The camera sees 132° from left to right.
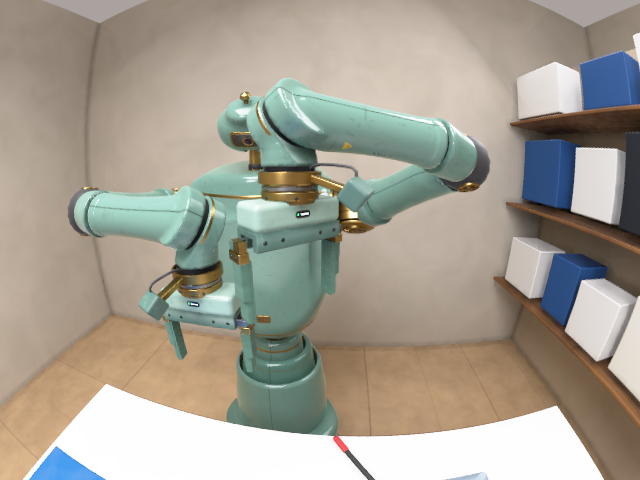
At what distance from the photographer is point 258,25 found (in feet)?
4.30

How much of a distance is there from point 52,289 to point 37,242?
0.36 m

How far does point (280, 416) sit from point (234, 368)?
87.8cm

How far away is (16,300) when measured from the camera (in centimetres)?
97.8

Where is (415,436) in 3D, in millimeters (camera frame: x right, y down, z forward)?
(185, 381, 423)

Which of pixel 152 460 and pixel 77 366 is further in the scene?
pixel 77 366

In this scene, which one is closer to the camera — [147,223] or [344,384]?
[147,223]

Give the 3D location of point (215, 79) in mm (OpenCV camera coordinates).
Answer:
(-640, -983, 1422)

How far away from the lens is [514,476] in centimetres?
27.7

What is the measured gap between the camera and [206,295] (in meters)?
0.32

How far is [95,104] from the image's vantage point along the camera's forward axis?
149.1cm

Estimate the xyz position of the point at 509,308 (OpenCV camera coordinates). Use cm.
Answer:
(139.1, 50.3, 166.7)

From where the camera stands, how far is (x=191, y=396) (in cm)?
127.7

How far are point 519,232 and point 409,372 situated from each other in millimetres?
1166

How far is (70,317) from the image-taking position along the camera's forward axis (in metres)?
1.47

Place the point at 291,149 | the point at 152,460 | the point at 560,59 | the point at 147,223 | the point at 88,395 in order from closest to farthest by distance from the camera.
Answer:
the point at 291,149, the point at 147,223, the point at 152,460, the point at 88,395, the point at 560,59

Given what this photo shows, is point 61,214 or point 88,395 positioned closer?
point 88,395

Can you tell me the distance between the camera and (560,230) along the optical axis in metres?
1.27

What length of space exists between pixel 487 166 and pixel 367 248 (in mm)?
1283

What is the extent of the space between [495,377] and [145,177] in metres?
2.67

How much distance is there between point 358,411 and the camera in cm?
125.4

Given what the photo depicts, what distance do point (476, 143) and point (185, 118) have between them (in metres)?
1.69

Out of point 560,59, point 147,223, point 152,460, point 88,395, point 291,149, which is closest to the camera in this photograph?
point 291,149
